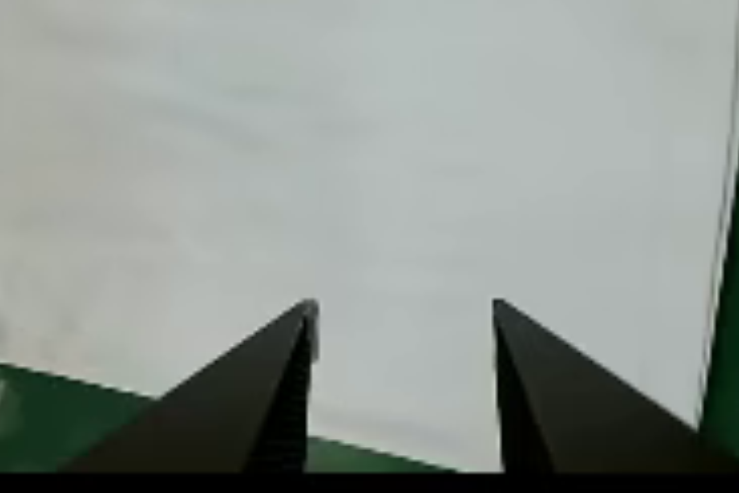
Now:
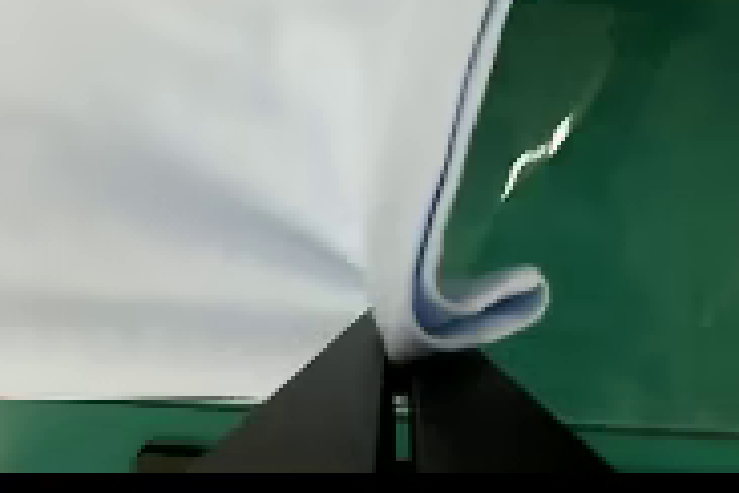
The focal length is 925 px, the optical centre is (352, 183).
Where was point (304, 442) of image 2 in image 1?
on the gripper
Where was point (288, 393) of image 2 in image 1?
on the gripper
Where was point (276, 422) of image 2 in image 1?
on the gripper
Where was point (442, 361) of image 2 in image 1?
on the gripper
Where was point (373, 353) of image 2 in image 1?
on the gripper
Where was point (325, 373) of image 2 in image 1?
on the gripper
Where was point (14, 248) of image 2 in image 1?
out of view
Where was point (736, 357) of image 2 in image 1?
out of view
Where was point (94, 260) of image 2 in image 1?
out of view
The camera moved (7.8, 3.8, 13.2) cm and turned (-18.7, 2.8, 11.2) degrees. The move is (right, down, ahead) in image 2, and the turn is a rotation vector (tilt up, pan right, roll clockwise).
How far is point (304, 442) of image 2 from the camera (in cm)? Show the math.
Same point in image 1: it moves with the camera, so can't triangulate
Depth by eye: about 11.1 cm
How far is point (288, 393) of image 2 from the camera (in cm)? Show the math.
Same point in image 1: it moves with the camera, so can't triangulate
Depth by eye: about 12.5 cm
